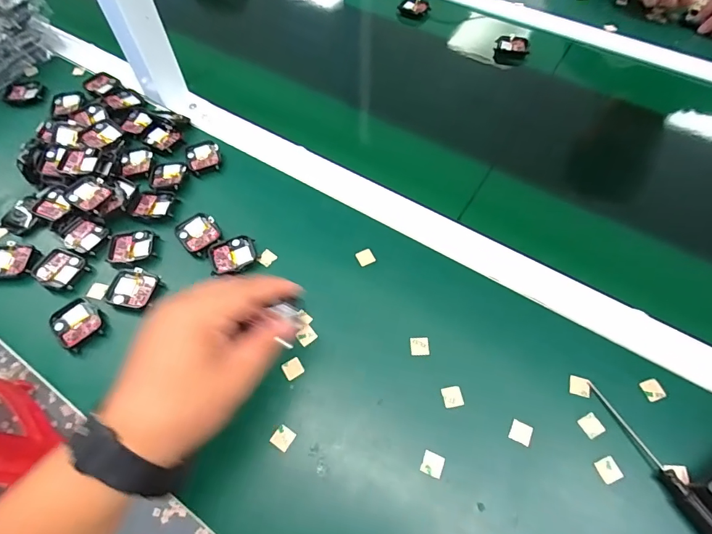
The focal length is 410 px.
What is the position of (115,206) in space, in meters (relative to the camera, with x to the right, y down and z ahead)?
(-0.246, -0.062, 0.417)

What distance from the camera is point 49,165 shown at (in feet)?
1.467

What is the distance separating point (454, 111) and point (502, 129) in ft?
0.682

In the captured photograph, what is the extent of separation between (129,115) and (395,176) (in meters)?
1.195

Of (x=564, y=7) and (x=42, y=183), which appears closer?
(x=42, y=183)

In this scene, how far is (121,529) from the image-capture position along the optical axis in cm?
87.8

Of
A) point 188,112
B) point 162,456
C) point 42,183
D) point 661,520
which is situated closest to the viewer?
point 162,456

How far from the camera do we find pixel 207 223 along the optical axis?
0.418 metres

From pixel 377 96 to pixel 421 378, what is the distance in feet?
4.573

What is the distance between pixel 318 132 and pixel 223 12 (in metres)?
0.489

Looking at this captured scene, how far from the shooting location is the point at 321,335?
0.366 metres

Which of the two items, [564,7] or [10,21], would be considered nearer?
[10,21]

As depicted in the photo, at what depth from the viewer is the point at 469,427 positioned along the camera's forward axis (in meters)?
0.323

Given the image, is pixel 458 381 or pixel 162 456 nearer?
pixel 162 456

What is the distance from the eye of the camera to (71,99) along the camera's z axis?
525mm

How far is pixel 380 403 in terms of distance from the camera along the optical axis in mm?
335

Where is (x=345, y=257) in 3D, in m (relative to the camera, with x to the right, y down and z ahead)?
(-0.011, -0.010, 0.408)

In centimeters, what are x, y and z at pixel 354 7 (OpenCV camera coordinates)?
(-0.3, -49.6, 78.1)

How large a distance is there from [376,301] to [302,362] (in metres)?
0.088

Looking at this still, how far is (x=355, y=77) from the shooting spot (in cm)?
89.4

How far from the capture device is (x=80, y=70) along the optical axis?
572mm

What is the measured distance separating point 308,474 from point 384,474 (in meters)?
0.057

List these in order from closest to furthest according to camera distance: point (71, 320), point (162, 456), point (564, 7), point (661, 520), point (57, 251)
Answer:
1. point (162, 456)
2. point (661, 520)
3. point (71, 320)
4. point (57, 251)
5. point (564, 7)
